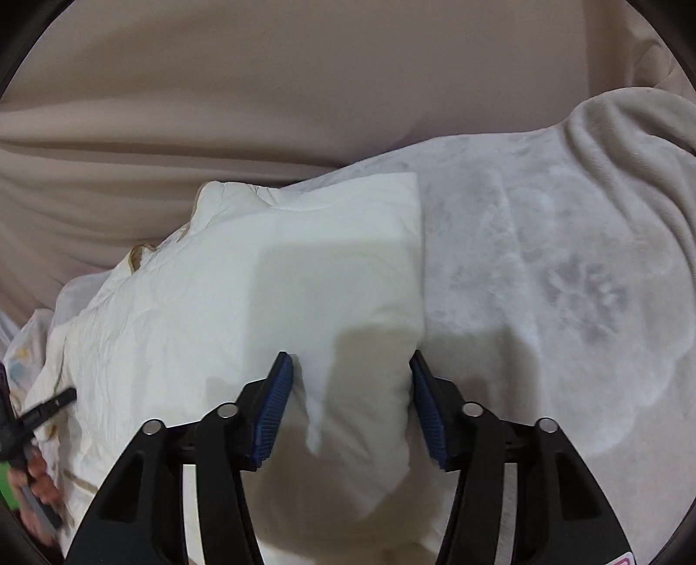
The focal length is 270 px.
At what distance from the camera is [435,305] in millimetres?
144

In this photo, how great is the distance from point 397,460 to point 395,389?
0.033 m

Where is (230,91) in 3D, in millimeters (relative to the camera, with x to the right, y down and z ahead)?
(-97, -167, 163)

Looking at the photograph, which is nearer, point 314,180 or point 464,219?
point 464,219

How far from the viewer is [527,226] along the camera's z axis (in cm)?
14.4

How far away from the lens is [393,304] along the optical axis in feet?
0.426

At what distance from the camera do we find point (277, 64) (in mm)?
151

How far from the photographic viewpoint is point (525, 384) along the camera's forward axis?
0.103 meters

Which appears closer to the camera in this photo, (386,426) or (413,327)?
(386,426)

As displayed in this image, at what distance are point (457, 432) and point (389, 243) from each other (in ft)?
0.342

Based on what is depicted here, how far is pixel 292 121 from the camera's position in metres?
0.201

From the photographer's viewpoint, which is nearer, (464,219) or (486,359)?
(486,359)

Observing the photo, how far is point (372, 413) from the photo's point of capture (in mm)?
107

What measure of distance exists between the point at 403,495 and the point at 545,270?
14.1 centimetres

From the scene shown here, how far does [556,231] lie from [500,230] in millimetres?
41

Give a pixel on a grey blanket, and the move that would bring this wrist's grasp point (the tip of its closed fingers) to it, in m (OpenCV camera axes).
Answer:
(544,261), offset (0.117, -0.054, 0.000)

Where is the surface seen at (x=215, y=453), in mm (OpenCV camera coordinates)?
(-36, 44, 57)

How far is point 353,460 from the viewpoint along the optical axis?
0.101m
